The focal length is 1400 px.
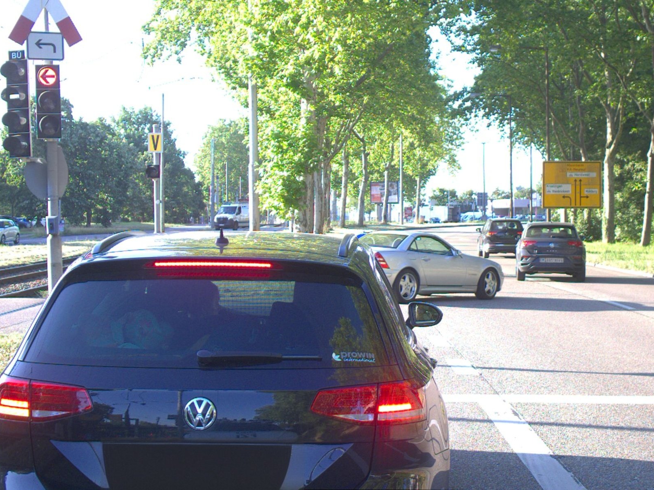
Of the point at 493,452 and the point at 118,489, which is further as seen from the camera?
the point at 493,452

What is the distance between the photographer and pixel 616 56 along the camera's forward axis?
72.9 meters

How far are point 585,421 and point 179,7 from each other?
53533 mm

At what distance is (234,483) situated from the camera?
4.79m

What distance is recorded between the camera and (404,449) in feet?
15.7

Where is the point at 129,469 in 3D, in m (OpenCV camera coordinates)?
(-0.63, 0.71, 4.49)

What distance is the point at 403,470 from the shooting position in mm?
4850

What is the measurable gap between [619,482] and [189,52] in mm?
59243

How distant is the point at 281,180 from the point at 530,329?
22.3m

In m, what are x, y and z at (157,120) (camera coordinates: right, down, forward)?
(-3.36, -2.45, 27.79)

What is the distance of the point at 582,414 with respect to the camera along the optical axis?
1100 centimetres

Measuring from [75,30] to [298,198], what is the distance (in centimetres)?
2523

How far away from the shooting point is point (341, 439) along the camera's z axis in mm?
4760

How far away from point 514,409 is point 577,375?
264 cm

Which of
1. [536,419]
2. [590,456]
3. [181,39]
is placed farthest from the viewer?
[181,39]

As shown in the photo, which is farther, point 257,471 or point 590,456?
point 590,456

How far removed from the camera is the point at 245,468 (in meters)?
4.77

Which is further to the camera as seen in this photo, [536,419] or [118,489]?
[536,419]

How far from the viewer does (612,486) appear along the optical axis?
812cm

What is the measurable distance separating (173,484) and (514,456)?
4.72m

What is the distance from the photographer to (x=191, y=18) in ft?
204

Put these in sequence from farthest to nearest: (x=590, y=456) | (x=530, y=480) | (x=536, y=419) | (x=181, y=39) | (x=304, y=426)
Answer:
(x=181, y=39)
(x=536, y=419)
(x=590, y=456)
(x=530, y=480)
(x=304, y=426)

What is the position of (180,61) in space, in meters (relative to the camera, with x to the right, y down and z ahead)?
(-6.66, -8.29, 63.50)
